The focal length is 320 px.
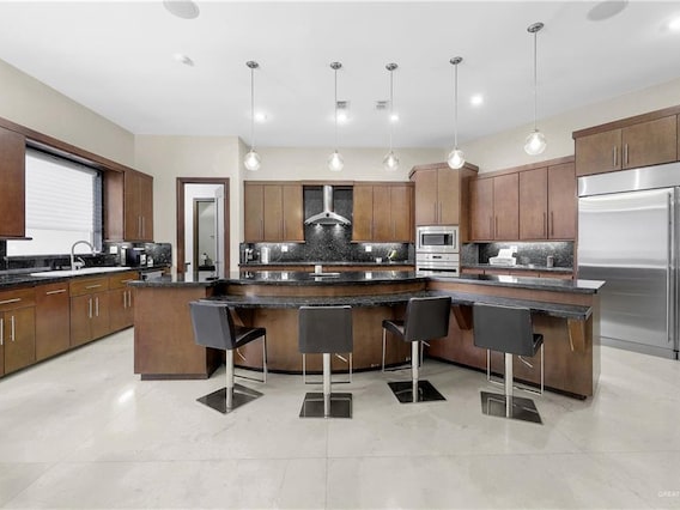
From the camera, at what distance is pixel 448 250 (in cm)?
572

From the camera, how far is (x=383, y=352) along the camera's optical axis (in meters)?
3.07

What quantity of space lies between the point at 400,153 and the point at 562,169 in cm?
285

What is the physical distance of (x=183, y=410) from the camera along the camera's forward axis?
8.44 feet

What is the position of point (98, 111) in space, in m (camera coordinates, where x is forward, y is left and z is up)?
(4.86, 3.60, 2.14)

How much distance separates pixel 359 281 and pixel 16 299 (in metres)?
3.34

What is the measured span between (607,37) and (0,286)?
6.20 meters

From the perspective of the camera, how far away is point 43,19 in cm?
290

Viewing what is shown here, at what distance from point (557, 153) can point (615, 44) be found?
193 cm

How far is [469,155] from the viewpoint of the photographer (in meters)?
6.13

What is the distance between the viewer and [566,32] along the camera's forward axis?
3012 mm

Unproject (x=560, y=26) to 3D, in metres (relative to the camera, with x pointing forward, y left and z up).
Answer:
(2.93, -2.03, 2.09)

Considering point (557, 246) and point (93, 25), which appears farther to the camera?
point (557, 246)

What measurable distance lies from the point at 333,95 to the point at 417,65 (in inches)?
46.5

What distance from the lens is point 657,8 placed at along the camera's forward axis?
2.73 meters

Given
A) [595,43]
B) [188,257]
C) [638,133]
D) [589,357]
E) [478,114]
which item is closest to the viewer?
[589,357]

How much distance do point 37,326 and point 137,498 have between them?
2786 millimetres

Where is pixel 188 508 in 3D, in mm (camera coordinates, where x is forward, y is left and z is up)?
(1606, 747, -1252)

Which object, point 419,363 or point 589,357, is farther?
point 419,363

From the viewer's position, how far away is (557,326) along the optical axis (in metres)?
2.76

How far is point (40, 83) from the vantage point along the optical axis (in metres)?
3.96

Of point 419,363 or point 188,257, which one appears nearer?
point 419,363

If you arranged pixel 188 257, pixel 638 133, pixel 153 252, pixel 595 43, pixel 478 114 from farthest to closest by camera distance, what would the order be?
1. pixel 188 257
2. pixel 153 252
3. pixel 478 114
4. pixel 638 133
5. pixel 595 43
